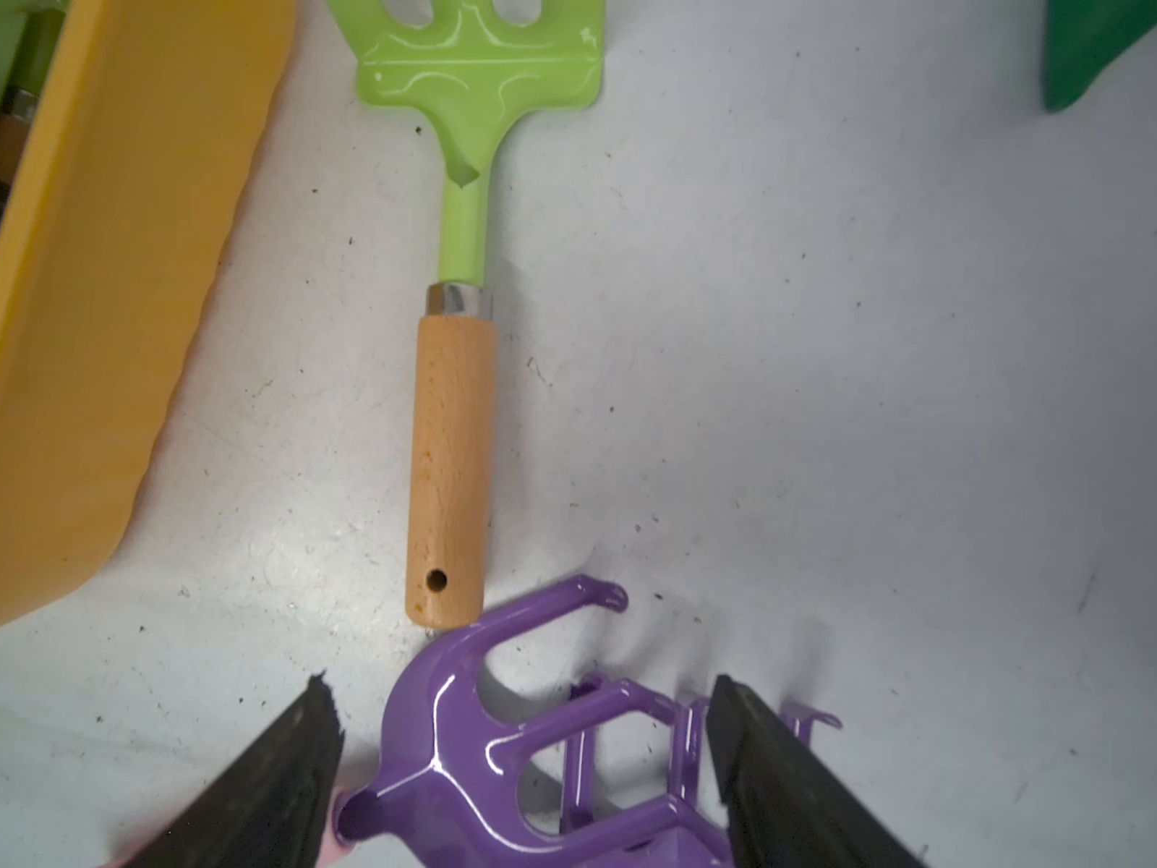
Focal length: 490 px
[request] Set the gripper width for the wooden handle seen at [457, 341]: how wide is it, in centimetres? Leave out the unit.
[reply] 2.1
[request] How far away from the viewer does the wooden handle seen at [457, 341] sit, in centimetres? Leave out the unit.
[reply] 12.9
